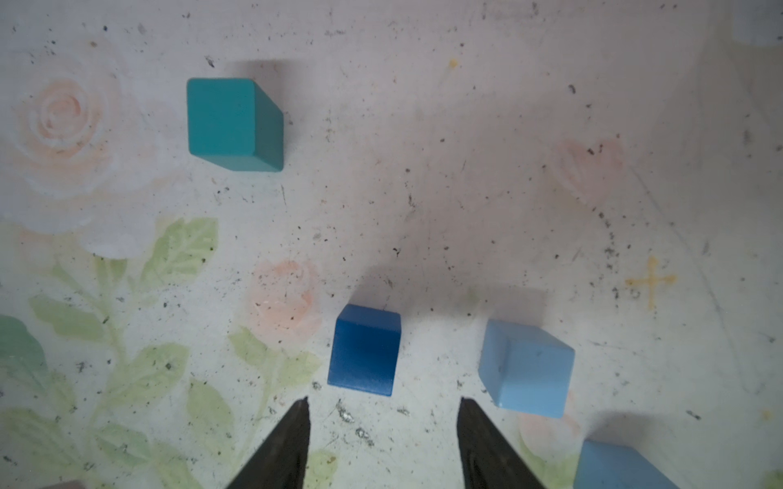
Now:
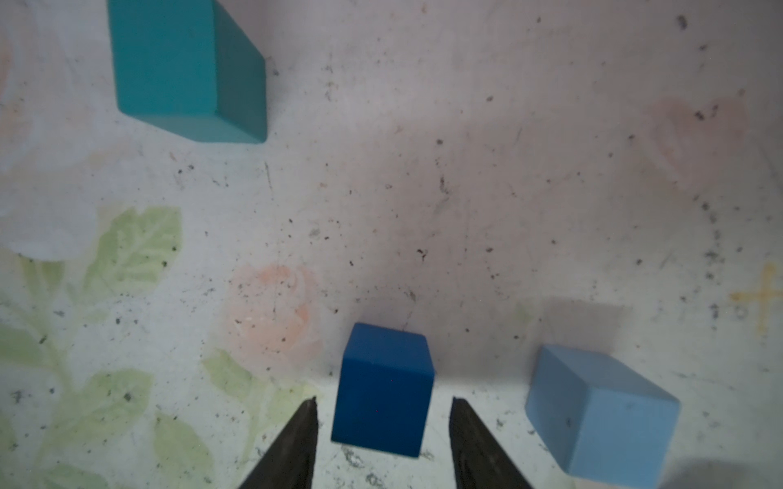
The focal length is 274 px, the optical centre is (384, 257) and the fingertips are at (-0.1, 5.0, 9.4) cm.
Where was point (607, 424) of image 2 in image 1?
[525, 367]
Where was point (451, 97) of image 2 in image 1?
[415, 139]
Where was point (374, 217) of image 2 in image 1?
[361, 224]
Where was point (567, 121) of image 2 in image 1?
[498, 155]
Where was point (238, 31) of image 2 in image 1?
[268, 99]
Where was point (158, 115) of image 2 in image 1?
[215, 155]
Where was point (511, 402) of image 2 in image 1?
[467, 366]
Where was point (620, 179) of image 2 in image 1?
[538, 196]
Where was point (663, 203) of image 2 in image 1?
[571, 213]
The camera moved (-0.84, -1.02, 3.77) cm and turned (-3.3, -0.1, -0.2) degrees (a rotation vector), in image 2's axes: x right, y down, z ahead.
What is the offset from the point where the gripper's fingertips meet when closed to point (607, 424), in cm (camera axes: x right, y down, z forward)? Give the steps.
Same point in image 1: (525, 367)
Lens distortion: small
Without the rotation = (525, 367) rotated by (3.3, 0.1, 0.2) degrees = (522, 350)
Parallax in x = 522 - 607 = -85 px
Pixels from centre = 522 - 384 = 138 px
Depth = (focal length × move right - pixels from centre × move ahead) / parallax = (274 × (-0.84) - 138 × 3.77) / (-85) = (-230.16 - 520.26) / (-85) = -750.42 / (-85) = 8.8 cm
Right of the camera ≈ 7.2 cm
Down from the camera ≈ 5.0 cm
From the fingertips = (right, down, depth) - fingertips = (7.2, 5.0, 8.8) - (-0.1, 5.0, 9.4) = (7.3, 0.0, -0.6) cm
Between the fingers? no
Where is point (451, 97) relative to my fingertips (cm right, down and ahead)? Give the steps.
Same point in image 1: (415, 139)
Lens distortion: small
Without the rotation = (415, 139) rotated by (3.3, 0.1, 0.2) degrees = (417, 120)
Parallax in x = 417 - 451 = -34 px
Pixels from centre = 417 - 384 = 33 px
Depth = (focal length × move right - pixels from centre × move ahead) / parallax = (274 × (-0.84) - 33 × 3.77) / (-34) = (-230.16 - 124.41) / (-34) = -354.57 / (-34) = 10.4 cm
Right of the camera ≈ 2.5 cm
Down from the camera ≈ -5.7 cm
From the fingertips = (right, down, depth) - fingertips = (2.5, -5.7, 10.4) - (-0.1, 5.0, 9.4) = (2.6, -10.7, 1.0) cm
Between the fingers? no
